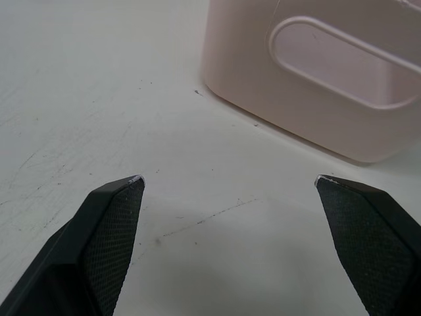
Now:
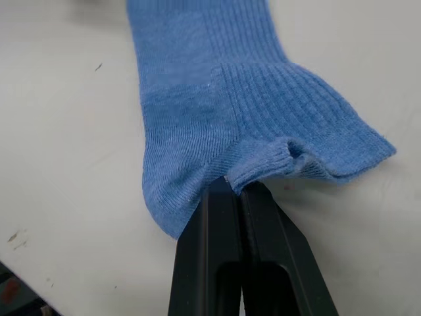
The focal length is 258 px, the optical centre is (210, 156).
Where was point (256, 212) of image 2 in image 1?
on the gripper
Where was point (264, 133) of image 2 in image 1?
out of view
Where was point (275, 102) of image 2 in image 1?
out of view
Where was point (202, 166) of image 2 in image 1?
out of view
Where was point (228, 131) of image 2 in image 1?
out of view
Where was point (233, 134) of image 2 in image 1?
out of view
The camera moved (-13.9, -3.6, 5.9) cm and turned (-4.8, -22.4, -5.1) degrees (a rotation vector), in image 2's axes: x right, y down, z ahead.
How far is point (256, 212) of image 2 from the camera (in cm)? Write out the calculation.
In image 1: it moves with the camera, so can't triangulate
Estimated depth ≈ 6.9 cm
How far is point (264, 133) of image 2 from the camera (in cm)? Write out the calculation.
In image 1: out of view, so can't triangulate
Estimated depth ≈ 10.8 cm
